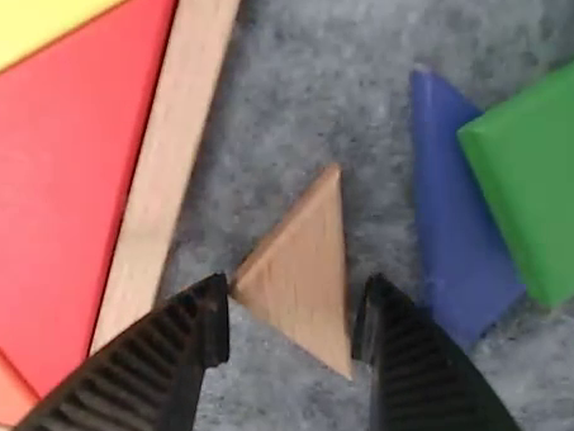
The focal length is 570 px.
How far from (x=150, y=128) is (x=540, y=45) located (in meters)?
0.074

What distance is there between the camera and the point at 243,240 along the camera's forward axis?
12.3 cm

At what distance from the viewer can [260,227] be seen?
12.2cm

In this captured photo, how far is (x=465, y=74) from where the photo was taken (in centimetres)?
11.1

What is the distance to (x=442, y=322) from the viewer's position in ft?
0.402

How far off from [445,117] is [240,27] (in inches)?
1.63

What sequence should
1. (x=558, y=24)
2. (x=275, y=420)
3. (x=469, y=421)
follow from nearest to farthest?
(x=469, y=421)
(x=558, y=24)
(x=275, y=420)

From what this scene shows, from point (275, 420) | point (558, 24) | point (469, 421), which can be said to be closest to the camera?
point (469, 421)

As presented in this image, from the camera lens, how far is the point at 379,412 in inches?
3.55

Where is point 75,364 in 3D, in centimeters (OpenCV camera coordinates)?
(-4.5, 3.1, 12.1)

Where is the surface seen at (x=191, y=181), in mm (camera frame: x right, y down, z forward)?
(-20, -7, 118)

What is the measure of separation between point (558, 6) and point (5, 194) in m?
0.108

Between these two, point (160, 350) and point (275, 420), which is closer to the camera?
point (160, 350)

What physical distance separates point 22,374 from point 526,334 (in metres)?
0.110

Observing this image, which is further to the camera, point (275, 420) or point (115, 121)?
point (275, 420)

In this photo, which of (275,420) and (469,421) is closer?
(469,421)

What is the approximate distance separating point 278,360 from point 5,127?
7.7 centimetres

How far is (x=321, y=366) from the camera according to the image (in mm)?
136

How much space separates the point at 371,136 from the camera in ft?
0.378

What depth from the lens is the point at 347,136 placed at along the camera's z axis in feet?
0.378

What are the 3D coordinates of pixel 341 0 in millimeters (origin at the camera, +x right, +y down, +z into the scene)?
(10, -39, 105)

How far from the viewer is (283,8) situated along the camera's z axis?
10.5cm

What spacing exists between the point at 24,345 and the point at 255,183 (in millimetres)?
59
